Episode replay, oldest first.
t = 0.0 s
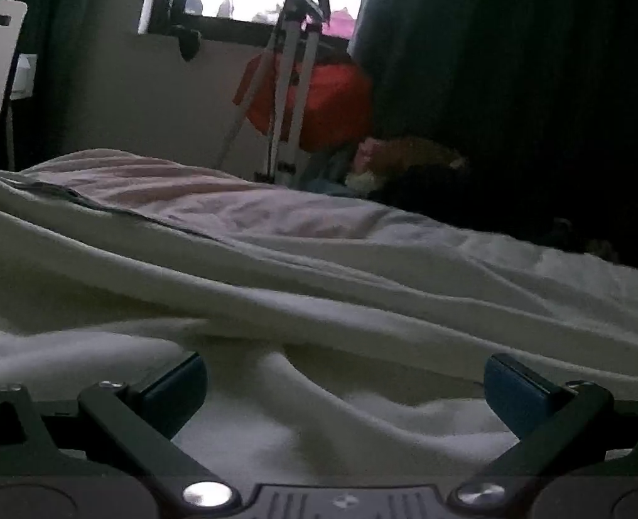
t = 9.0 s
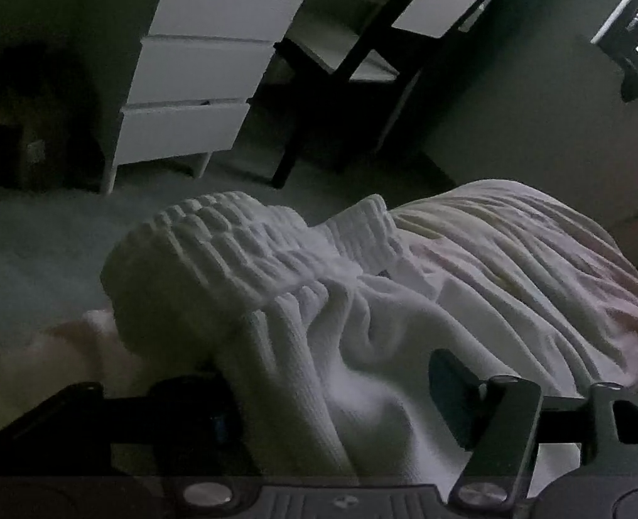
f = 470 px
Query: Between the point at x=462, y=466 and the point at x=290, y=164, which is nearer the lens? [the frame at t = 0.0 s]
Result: The point at x=462, y=466 is nearer.
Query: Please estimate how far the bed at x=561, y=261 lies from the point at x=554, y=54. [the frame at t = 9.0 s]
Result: It's about 1.41 m.
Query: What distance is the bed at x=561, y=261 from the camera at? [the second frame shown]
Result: The camera is 0.47 m from the bed at x=561, y=261.
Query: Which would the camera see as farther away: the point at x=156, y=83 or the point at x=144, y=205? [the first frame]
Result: That's the point at x=156, y=83.
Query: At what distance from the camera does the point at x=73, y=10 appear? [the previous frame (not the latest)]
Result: The depth is 1.48 m.
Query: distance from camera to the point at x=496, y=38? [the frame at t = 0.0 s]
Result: Roughly 1.38 m.
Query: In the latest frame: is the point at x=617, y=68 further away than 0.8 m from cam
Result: Yes.
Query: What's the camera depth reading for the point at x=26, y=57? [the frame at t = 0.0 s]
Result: About 1.37 m from the camera.
